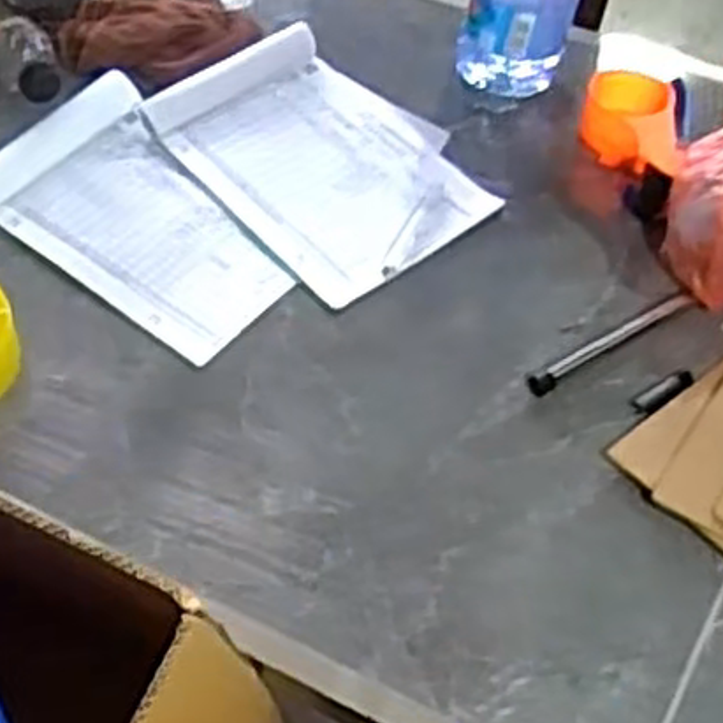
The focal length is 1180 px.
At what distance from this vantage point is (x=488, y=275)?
106.6cm

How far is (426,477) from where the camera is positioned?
936mm

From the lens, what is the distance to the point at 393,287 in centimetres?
105.4

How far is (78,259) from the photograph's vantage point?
3.468ft

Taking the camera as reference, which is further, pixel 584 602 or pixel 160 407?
pixel 160 407

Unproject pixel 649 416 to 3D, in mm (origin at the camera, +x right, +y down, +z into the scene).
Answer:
(228, 44, 976)

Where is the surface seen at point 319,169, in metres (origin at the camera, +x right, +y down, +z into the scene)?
(-0.042, -0.182, 1.129)

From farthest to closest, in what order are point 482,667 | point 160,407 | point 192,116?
point 192,116, point 160,407, point 482,667

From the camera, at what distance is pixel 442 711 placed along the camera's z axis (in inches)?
32.35

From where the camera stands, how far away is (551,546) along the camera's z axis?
35.44 inches

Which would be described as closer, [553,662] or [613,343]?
[553,662]

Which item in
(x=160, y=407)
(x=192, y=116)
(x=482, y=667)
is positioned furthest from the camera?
(x=192, y=116)

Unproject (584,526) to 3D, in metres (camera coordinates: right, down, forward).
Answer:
(0.166, 0.125, 0.911)

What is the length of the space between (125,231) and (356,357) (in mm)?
253

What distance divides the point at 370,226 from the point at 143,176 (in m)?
0.22

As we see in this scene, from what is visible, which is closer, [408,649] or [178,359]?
[408,649]

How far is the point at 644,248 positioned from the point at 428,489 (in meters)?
0.34

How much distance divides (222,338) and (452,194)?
269 millimetres

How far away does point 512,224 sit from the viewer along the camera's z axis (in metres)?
1.11

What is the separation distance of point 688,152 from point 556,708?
0.50 meters

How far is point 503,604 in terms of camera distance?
0.87 meters

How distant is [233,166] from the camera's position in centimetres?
112.8

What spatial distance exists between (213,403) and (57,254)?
0.743ft
